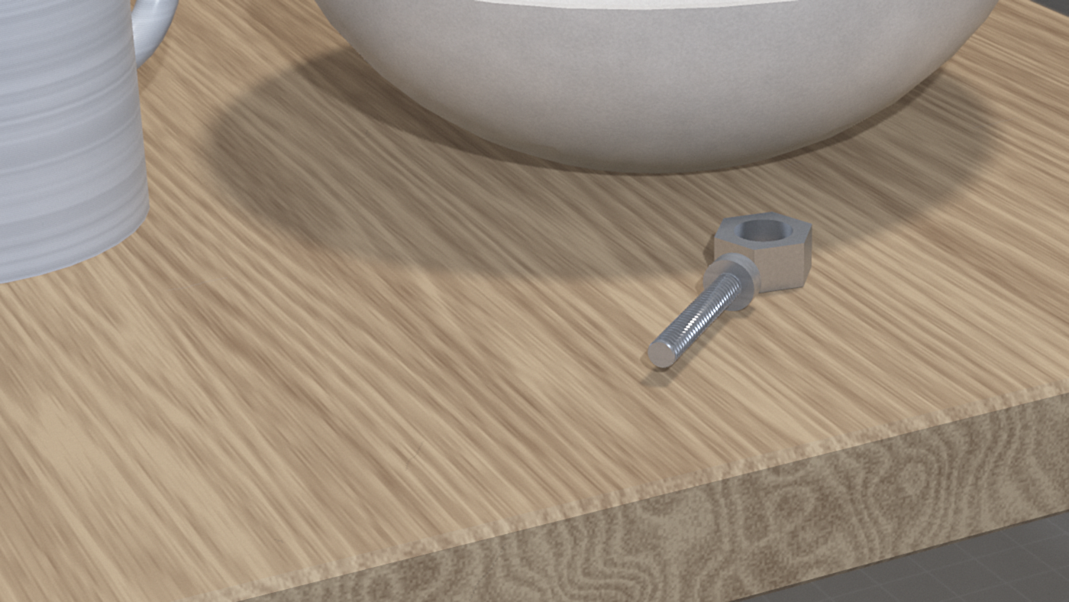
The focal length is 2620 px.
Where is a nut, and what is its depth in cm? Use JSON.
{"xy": [769, 247], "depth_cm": 55.1}
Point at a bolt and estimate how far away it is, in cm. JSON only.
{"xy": [717, 296], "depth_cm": 53.4}
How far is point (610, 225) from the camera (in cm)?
59.2
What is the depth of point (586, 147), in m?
0.597
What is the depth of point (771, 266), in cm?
55.2
